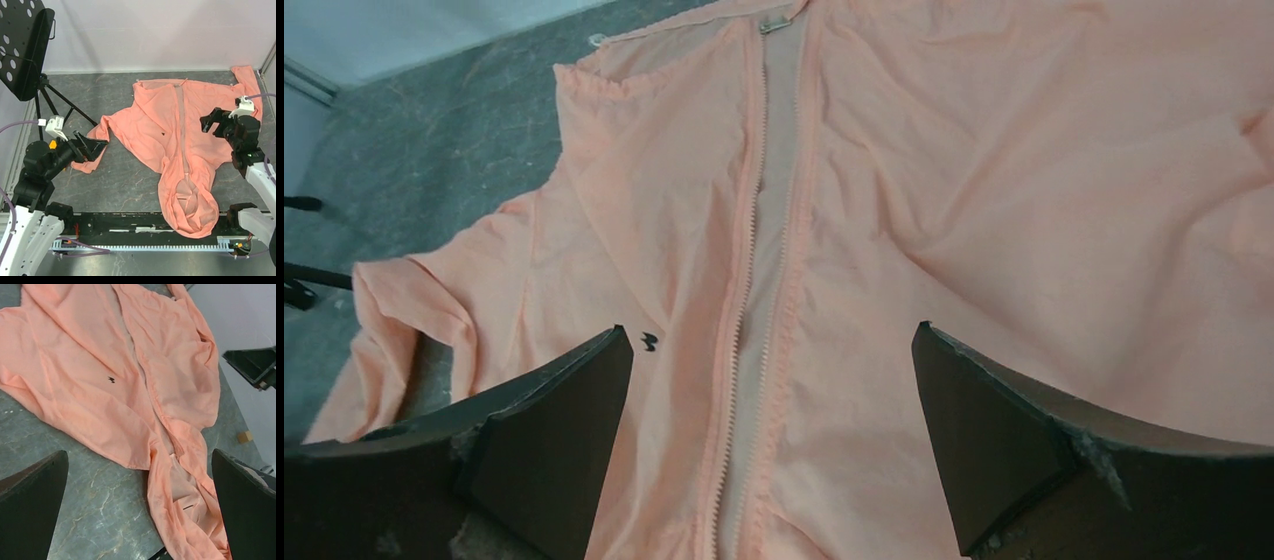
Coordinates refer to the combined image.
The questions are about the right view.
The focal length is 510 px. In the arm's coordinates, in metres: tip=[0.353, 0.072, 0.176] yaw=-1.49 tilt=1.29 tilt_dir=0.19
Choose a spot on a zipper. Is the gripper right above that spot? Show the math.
Zipper: pixel (748, 266)
Going straight down, the gripper lands at: (876, 408)
Error right in the picture: about -0.082 m
Error up in the picture: about 0.101 m
Picture right, in the arm's axes = (cos(yaw), sin(yaw)) = (cos(-1.49), sin(-1.49)) = (0.081, -0.997)
Picture up, in the arm's axes = (-sin(yaw), cos(yaw)) = (0.997, 0.081)
Move = error right * picture right + error up * picture up = -0.082 * (0.081, -0.997) + 0.101 * (0.997, 0.081) = (0.094, 0.090) m
New position = tip + move = (0.353, 0.072) + (0.094, 0.090) = (0.447, 0.162) m
Distance to move = sqrt(0.094^2 + 0.090^2) = 0.130 m
Lined up (within 0.02 m)? 0.130 >= 0.02, so no
